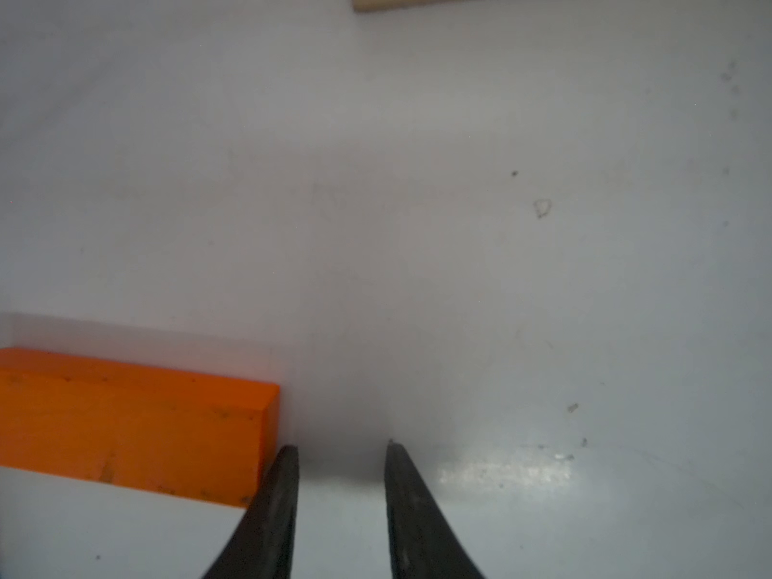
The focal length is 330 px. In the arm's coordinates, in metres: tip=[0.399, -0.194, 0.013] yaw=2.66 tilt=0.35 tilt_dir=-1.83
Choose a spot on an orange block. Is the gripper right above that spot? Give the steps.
Orange block: at (116, 423)
Going straight down, the gripper lands at: (343, 460)
Offset right in the image ≈ -0.060 m
Offset up in the image ≈ 0.016 m
Image right, in the arm's axes = (cos(yaw), sin(yaw)) = (cos(2.66), sin(2.66)) = (-0.886, 0.463)
Image up, in the arm's axes = (-sin(yaw), cos(yaw)) = (-0.463, -0.886)
Move = offset right × image right + offset up × image up = -0.060 × (-0.886, 0.463) + 0.016 × (-0.463, -0.886) = (0.046, -0.042) m
Goal = tip + move = (0.399, -0.194) + (0.046, -0.042) = (0.445, -0.236) m
Length of the move = √(0.046² + (-0.042)²) = 0.062 m
Lined up (within 0.02 m)? 0.062 ≥ 0.02, so no
